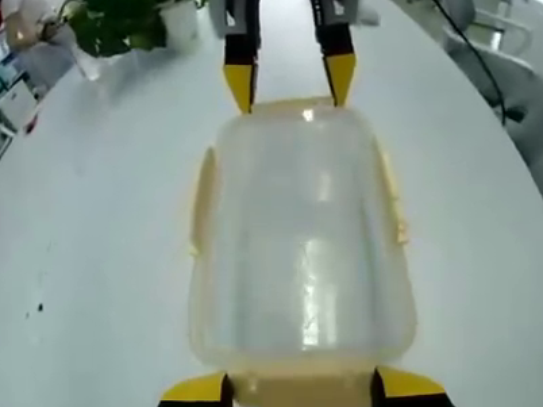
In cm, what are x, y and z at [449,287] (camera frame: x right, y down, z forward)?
(13.9, 6.3, 18.6)

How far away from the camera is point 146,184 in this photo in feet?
1.027

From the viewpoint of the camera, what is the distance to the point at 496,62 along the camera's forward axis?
543 millimetres

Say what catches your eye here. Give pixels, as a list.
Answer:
- clear container [301, 252]

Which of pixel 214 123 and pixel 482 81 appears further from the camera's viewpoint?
pixel 482 81

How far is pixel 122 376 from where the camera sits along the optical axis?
19.1 centimetres

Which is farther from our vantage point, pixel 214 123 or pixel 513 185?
pixel 214 123

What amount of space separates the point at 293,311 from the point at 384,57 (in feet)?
1.343

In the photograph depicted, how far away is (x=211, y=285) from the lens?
20.5cm

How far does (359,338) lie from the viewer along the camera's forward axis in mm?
167

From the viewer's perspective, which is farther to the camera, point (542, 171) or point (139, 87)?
point (139, 87)

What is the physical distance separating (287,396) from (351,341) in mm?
81

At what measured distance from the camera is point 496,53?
1.736ft

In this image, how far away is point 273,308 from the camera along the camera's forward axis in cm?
18.6

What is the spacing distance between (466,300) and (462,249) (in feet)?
0.151

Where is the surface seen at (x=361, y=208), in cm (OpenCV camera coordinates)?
(6.9, 0.3, 21.4)

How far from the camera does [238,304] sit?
19.3cm

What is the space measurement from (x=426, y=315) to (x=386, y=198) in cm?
9.8
